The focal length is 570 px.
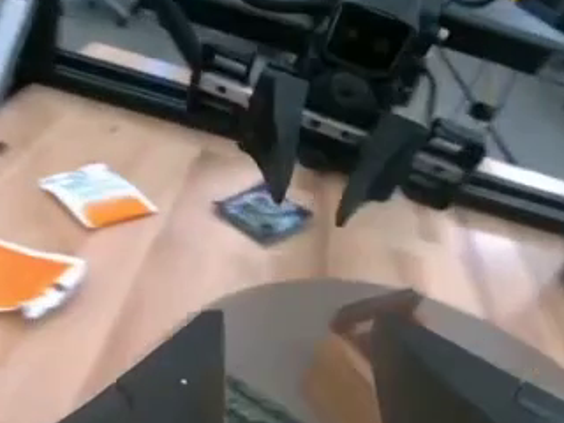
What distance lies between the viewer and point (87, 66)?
646 millimetres

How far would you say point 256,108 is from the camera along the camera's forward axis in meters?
0.33

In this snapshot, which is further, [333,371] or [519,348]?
[519,348]

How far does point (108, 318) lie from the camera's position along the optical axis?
35.6cm

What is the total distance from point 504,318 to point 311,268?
0.562ft

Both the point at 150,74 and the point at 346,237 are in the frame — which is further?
the point at 150,74

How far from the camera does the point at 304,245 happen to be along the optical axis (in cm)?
49.4

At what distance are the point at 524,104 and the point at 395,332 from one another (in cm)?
475.2

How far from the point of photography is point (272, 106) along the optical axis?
323mm

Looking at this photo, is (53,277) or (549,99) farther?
(549,99)

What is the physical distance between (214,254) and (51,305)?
136mm

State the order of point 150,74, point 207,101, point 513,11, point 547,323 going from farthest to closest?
point 513,11
point 150,74
point 547,323
point 207,101

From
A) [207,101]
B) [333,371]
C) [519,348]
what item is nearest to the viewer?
[333,371]

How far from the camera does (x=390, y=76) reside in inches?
13.60

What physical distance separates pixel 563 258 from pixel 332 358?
1.310 ft

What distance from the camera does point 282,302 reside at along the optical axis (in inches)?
16.37

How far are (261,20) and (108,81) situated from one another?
392mm

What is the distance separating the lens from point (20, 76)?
0.60 m

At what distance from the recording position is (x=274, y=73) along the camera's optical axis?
32.9cm

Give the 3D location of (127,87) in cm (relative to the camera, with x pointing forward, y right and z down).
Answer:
(63.2, -17.2, -13.7)

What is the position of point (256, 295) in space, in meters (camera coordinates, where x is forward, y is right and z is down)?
(0.414, -0.019, 0.061)

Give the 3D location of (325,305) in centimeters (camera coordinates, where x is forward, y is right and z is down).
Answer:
(42.6, 3.2, 7.1)

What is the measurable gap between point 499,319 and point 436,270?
69 mm
